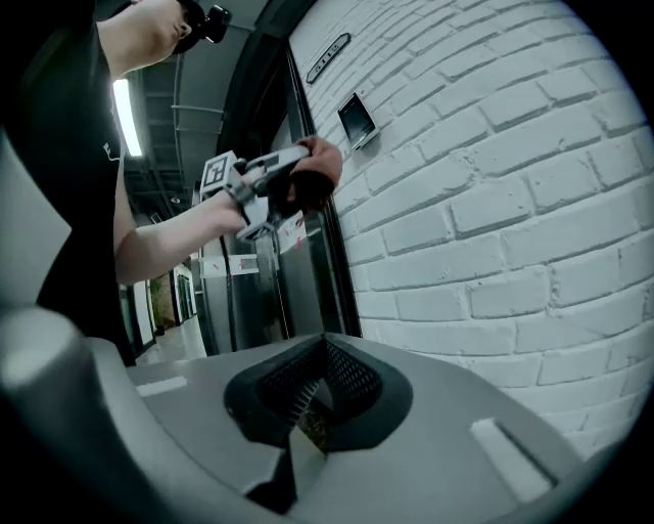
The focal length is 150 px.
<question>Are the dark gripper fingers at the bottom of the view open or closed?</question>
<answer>Partly open, tips nearly touching</answer>
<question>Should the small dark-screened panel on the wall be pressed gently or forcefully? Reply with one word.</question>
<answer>Gently</answer>
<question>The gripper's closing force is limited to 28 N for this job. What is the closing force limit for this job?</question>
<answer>28 N</answer>
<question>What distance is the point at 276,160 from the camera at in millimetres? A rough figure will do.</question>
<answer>210 millimeters.</answer>
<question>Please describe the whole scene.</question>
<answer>A fisheye view looks out over a grey gripper body with dark, textured fingers, beside a white-painted brick wall. A person in a dark short-sleeved top stands on the left, with an arm stretched out and a handheld device by the hand. Behind them is an indoor space with a bright ceiling light and a dark-framed glass panel or door.</answer>
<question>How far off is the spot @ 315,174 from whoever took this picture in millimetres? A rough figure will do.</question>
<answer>220 millimeters.</answer>
